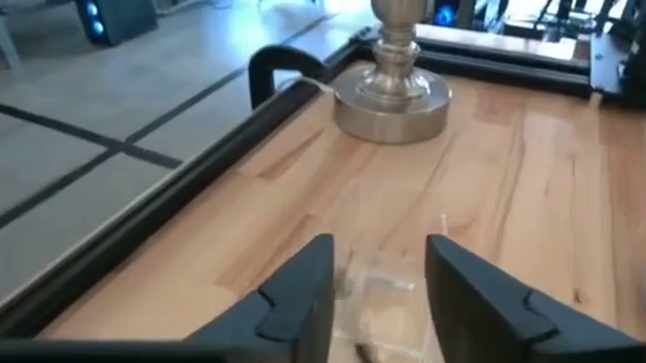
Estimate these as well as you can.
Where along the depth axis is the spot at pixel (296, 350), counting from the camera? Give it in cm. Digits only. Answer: 6.2
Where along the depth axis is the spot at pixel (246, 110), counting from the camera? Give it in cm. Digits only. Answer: 233.4
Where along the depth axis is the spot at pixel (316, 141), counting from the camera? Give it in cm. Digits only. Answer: 44.8
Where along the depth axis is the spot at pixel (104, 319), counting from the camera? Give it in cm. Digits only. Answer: 28.4
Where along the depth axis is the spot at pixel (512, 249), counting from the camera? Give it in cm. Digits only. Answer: 31.9
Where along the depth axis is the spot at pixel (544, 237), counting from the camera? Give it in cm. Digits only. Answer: 32.8
